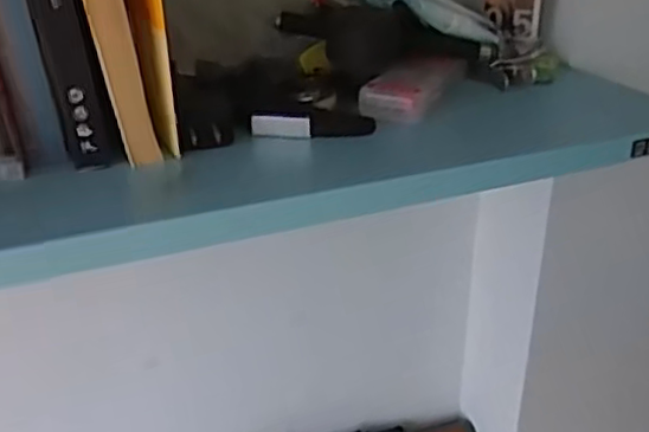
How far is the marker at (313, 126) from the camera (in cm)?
44.6
